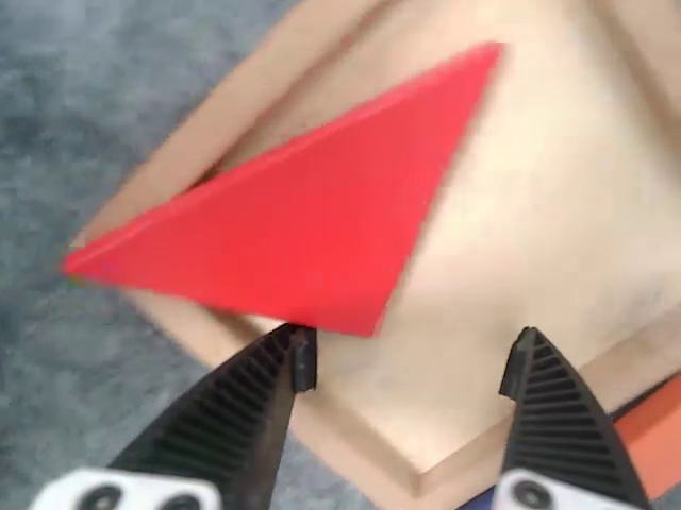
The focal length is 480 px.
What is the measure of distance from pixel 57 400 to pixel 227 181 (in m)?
0.085

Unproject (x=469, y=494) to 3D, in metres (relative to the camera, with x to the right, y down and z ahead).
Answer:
(0.038, 0.069, 0.137)

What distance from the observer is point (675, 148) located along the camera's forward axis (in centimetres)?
10.8

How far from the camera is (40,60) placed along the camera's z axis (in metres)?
0.106

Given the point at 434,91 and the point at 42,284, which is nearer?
the point at 434,91

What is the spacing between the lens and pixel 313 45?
0.098m

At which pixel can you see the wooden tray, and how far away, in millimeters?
[532, 202], 113 millimeters

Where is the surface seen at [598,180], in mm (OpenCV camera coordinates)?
(60, -16, 111)

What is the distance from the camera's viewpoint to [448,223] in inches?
4.57

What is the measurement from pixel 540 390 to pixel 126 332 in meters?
0.102

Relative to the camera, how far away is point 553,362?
0.346 ft

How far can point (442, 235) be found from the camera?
11.7 cm

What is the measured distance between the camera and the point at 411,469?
13.9 cm

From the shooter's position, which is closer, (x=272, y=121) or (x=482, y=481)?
(x=272, y=121)

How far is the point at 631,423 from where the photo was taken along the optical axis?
135 mm

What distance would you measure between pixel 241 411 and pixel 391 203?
5.4 cm

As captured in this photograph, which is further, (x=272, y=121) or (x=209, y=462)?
(x=272, y=121)

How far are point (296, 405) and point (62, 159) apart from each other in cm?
8.2
